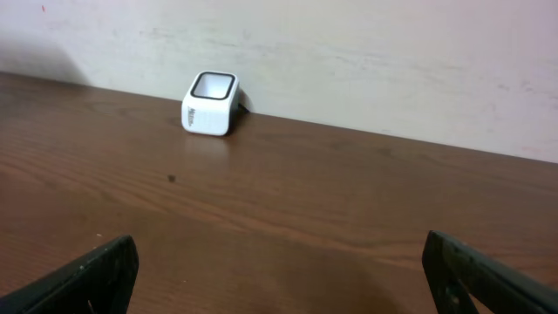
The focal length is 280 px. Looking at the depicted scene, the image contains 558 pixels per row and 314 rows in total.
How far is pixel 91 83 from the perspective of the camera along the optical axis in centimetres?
68.5

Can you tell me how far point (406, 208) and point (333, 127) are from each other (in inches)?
9.90

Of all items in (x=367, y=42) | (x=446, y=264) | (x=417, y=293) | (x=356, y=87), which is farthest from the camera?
(x=356, y=87)

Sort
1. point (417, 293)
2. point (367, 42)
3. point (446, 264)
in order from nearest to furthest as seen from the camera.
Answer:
point (446, 264) → point (417, 293) → point (367, 42)

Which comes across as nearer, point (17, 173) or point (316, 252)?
point (316, 252)

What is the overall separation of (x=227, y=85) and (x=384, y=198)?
33.7 centimetres

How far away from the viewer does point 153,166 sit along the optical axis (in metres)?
0.42

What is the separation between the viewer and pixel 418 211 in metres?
0.38

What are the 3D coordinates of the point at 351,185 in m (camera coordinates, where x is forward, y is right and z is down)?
(0.420, 0.112, 0.044)

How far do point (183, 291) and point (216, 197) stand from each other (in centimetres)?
13.6

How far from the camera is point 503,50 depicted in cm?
46.8

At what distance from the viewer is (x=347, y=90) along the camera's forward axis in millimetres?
556

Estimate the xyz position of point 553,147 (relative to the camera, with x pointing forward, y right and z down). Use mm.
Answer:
(525, 518, -15)

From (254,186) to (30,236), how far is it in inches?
10.00

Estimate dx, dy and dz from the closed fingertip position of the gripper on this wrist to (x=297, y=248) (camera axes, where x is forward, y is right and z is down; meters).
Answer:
(0.215, 0.024, 0.066)

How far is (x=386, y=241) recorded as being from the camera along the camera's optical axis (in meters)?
0.33

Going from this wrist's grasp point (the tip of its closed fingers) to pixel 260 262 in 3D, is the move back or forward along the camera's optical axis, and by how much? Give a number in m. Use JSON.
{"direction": "forward", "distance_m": 0.194}

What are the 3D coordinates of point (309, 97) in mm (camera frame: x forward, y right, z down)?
(580, 67, -120)

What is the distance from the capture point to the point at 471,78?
0.50 meters

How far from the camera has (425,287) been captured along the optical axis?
0.28 meters

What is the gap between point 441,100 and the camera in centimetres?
52.6

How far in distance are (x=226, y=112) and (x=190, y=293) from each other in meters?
0.31

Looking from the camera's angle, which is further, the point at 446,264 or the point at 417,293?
the point at 417,293

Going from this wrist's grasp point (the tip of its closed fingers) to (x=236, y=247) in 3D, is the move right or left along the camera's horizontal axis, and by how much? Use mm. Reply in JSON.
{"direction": "left", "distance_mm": 43}

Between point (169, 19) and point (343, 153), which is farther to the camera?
point (169, 19)

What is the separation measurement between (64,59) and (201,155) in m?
0.50

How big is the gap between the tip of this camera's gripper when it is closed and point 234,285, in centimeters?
19.6
